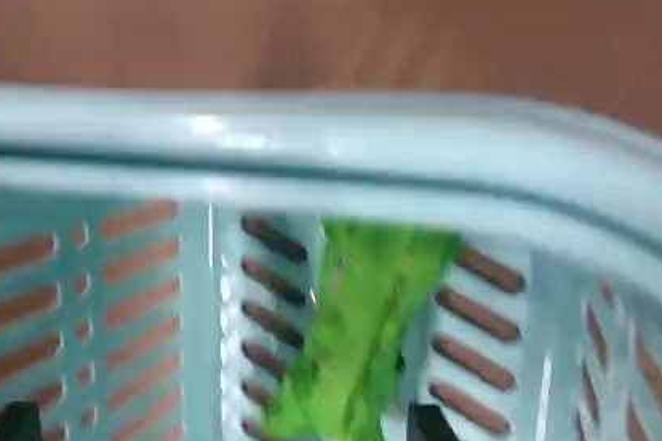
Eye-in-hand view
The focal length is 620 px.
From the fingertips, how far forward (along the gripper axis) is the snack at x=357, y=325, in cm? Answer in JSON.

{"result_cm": 9.4}

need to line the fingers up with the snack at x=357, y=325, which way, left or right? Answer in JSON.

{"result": "right"}

